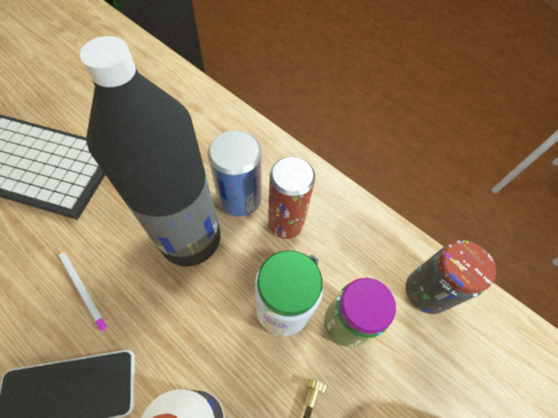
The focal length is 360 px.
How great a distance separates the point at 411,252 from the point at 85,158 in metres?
0.504

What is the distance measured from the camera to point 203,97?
63.3cm

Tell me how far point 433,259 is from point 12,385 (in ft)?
1.645

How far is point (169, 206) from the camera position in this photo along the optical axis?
1.115 feet

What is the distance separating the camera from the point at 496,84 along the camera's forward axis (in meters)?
1.959

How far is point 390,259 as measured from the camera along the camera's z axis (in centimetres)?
50.7

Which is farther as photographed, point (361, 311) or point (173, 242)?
point (173, 242)

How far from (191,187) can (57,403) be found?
0.975ft

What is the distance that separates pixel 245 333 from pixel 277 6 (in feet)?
7.316

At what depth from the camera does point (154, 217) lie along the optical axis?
35.3cm

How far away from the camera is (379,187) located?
1.621 m

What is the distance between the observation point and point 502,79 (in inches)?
77.84

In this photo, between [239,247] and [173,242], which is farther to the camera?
[239,247]

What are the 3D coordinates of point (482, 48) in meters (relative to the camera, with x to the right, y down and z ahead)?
(1.189, -0.939, 2.091)

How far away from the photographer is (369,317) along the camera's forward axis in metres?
0.361

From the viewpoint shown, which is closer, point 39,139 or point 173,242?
point 173,242

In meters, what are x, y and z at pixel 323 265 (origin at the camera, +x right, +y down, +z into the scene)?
(0.063, 0.078, 0.499)
